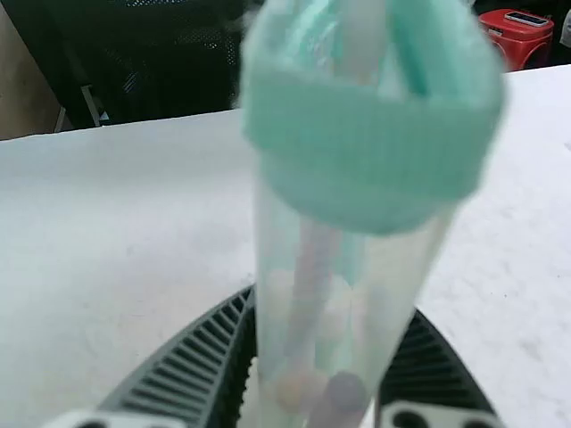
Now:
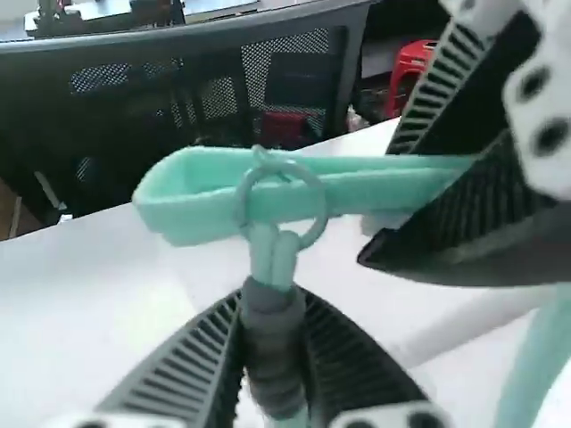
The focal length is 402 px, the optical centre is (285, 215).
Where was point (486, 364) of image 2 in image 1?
[552, 358]
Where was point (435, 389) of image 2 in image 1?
[489, 374]
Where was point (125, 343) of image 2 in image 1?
[149, 258]
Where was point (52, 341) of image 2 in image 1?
[73, 242]
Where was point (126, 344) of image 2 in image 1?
[150, 259]
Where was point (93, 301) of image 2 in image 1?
[121, 210]
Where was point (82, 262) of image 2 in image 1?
[116, 168]
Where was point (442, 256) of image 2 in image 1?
on the gripper
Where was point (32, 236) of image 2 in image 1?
[68, 134]
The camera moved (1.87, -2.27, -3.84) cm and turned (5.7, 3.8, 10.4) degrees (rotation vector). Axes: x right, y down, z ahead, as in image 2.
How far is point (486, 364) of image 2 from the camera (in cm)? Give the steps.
Match in image 1: (552, 358)
Lens distortion: small
Corrected for the turn = (552, 358) rotated by (-5.7, -3.8, -10.4) degrees = (548, 349)
Shift in x = 548 − 486 = 62 px
Pixels from centre = 548 − 285 = 263 px
Depth = (focal length × move right − pixels from centre × move ahead) / shift = (402 × 1.87 − 263 × (-3.84)) / 62 = (751.74 − (-1009.92)) / 62 = 1761.66 / 62 = 28.4 cm
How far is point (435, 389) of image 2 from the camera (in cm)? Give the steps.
Match in image 1: (489, 374)
Lens distortion: small
Corrected for the turn = (489, 374) rotated by (-5.7, -3.8, -10.4) degrees = (493, 378)
Shift in x = 493 − 435 = 58 px
Pixels from centre = 493 − 285 = 208 px
Depth = (focal length × move right − pixels from centre × move ahead) / shift = (402 × 1.87 − 208 × (-3.84)) / 58 = (751.74 − (-798.72)) / 58 = 1550.46 / 58 = 26.7 cm
